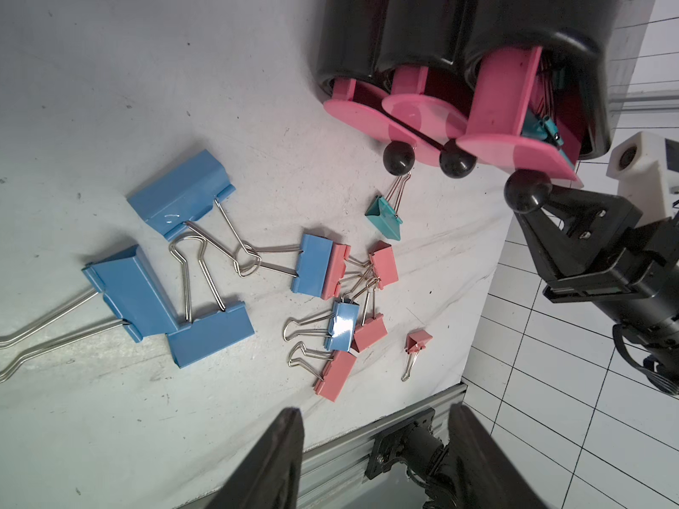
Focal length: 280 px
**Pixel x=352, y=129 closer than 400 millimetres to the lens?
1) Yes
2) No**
1

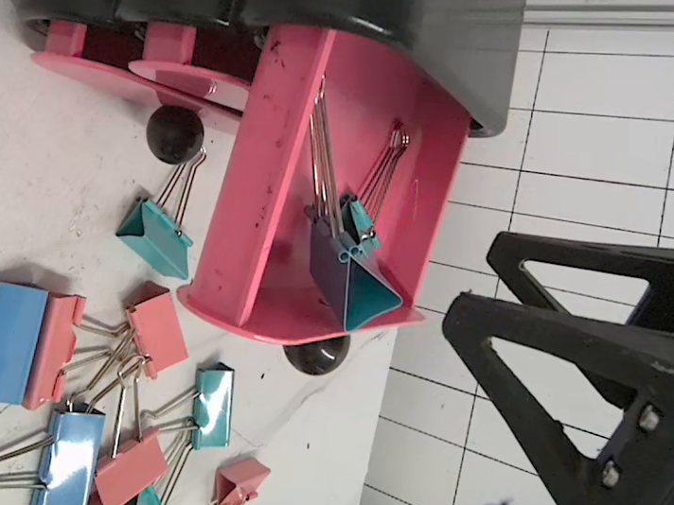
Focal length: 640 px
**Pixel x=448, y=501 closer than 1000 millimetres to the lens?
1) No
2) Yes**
2

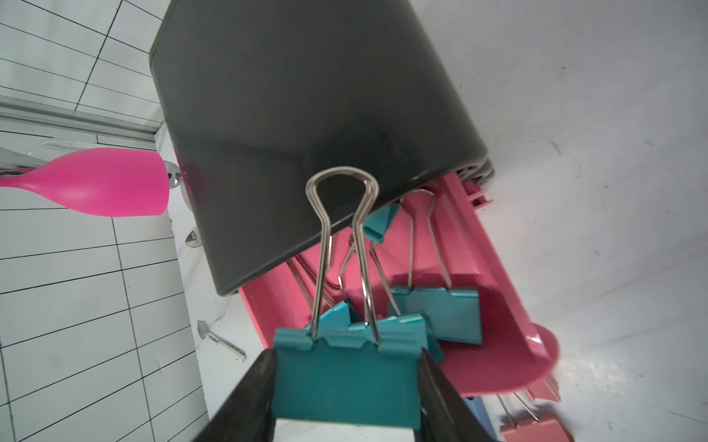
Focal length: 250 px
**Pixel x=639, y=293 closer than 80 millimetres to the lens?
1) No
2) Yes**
1

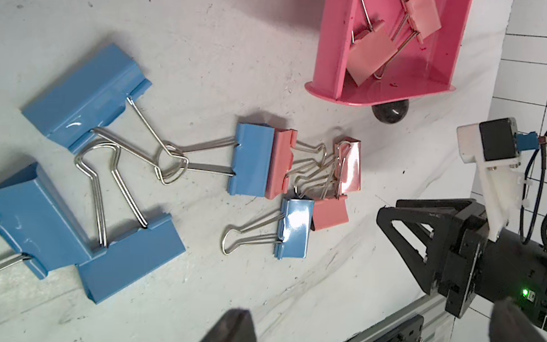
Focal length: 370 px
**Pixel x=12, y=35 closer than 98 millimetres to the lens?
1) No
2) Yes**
1

